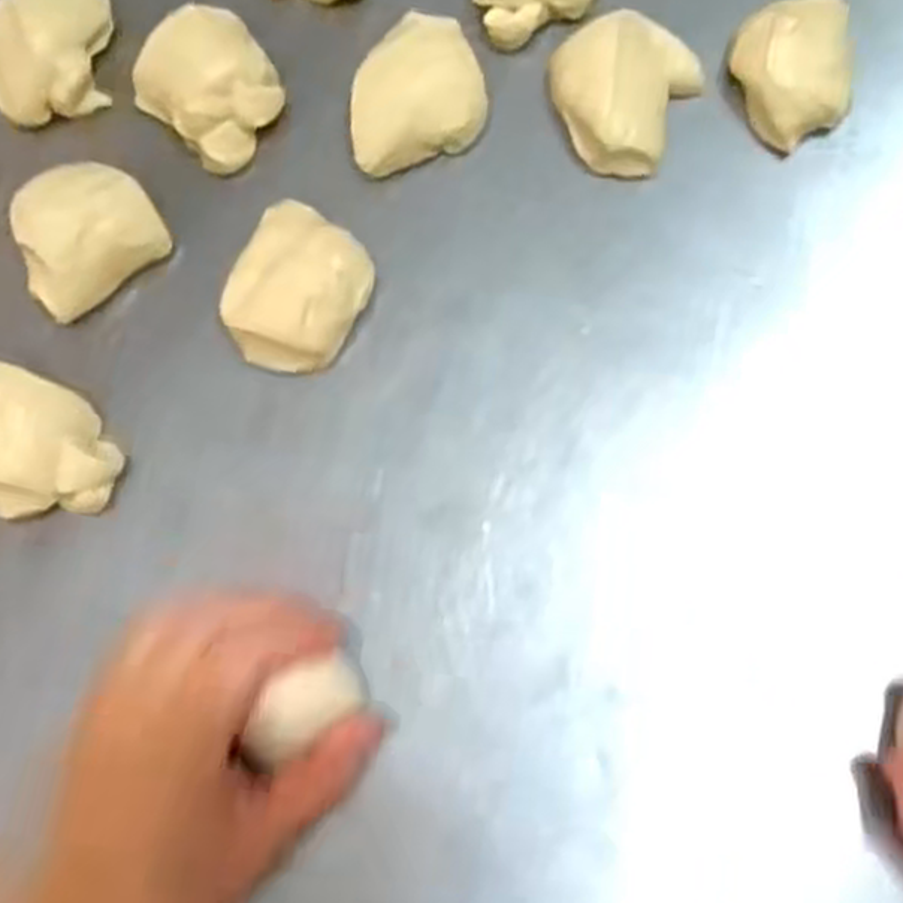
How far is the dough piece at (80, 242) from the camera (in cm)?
51.7
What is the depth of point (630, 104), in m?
0.512
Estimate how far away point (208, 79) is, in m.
0.513
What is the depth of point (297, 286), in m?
0.492
